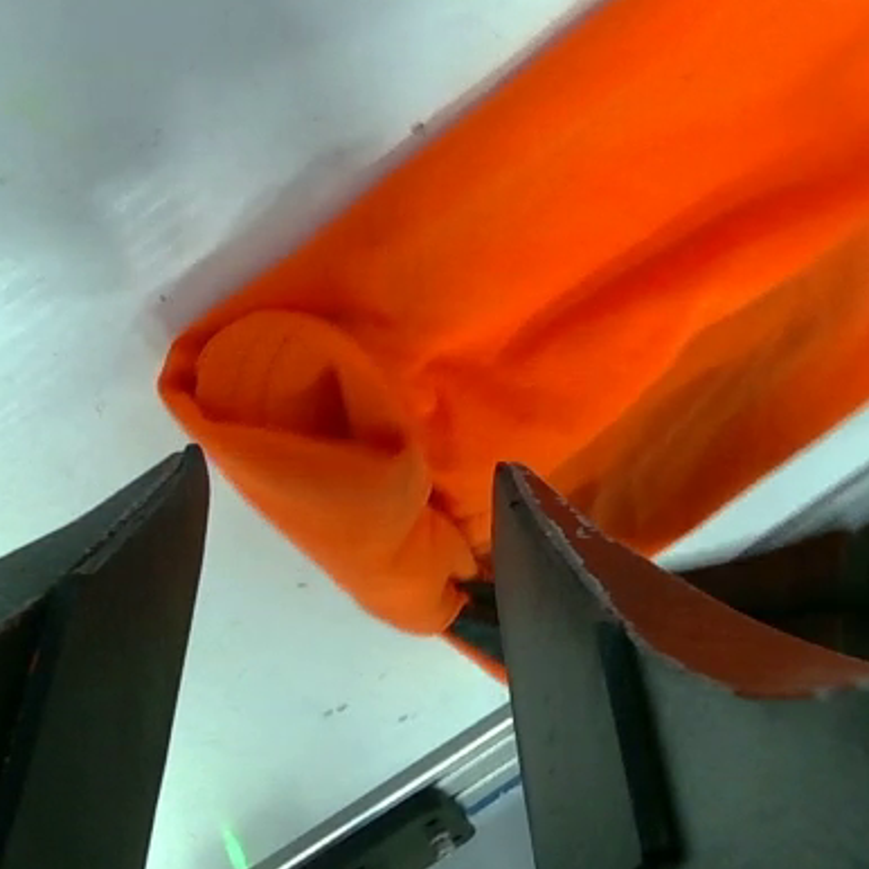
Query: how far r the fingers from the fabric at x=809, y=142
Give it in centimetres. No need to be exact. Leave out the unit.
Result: 15
